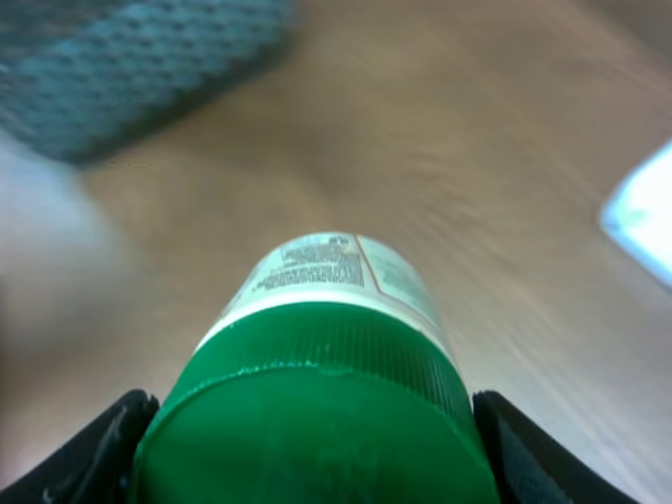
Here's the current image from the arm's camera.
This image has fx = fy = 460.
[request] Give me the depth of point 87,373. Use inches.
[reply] about 16.4 in
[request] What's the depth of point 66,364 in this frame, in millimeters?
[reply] about 425 mm
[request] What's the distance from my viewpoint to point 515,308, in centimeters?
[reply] about 37.4 cm
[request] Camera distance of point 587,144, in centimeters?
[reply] about 43.6 cm
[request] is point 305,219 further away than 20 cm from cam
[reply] yes
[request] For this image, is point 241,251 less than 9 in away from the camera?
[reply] no
